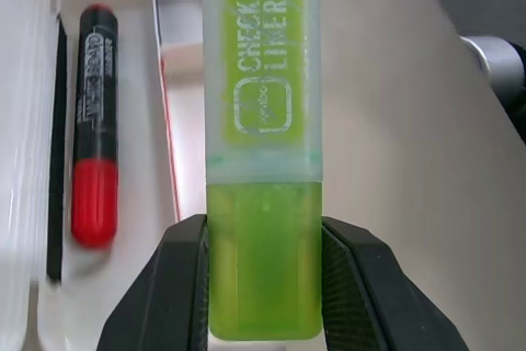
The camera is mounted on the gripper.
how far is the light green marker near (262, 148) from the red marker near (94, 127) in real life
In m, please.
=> Around 0.10m.
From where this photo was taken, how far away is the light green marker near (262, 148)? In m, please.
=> 0.09m from the camera.
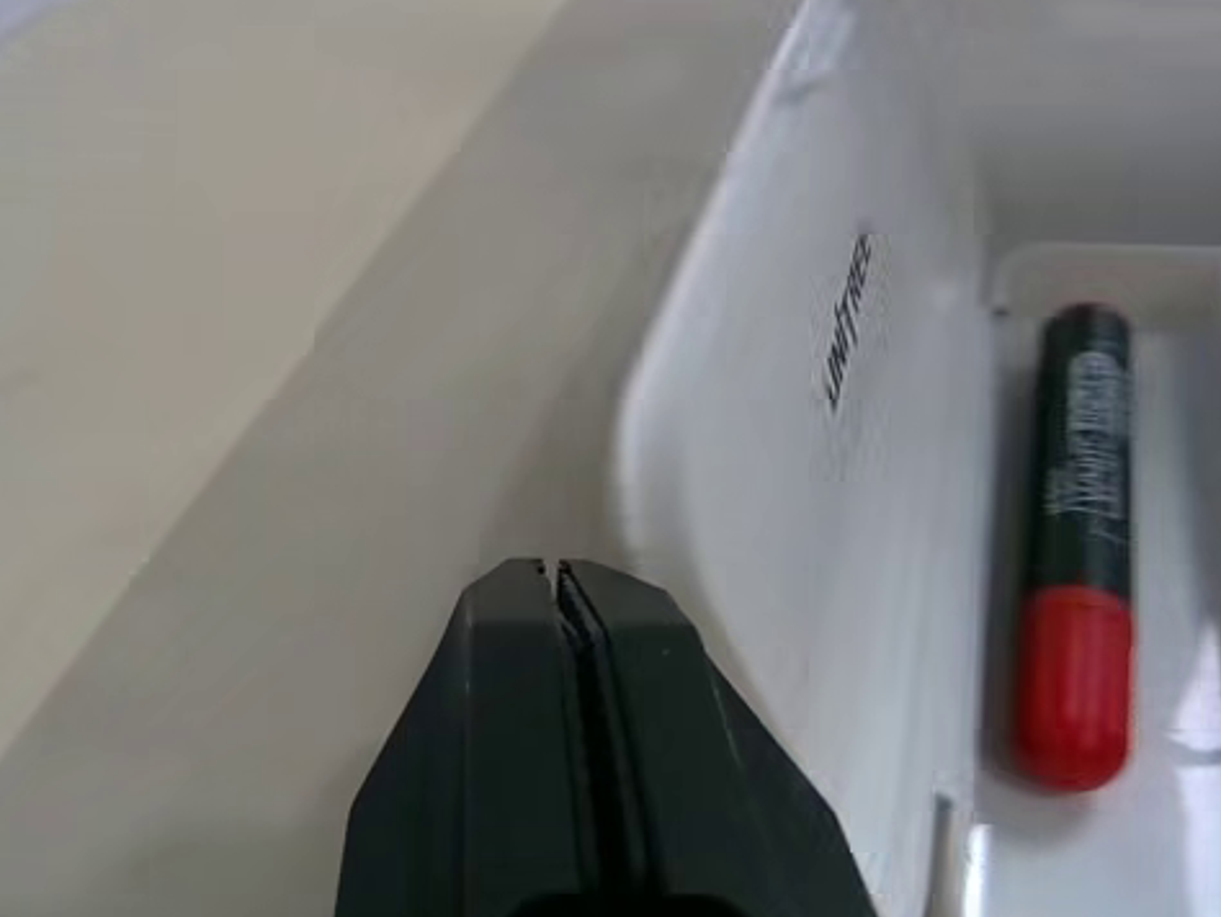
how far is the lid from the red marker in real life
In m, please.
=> Around 0.06m.
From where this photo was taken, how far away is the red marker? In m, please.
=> 0.17m from the camera.
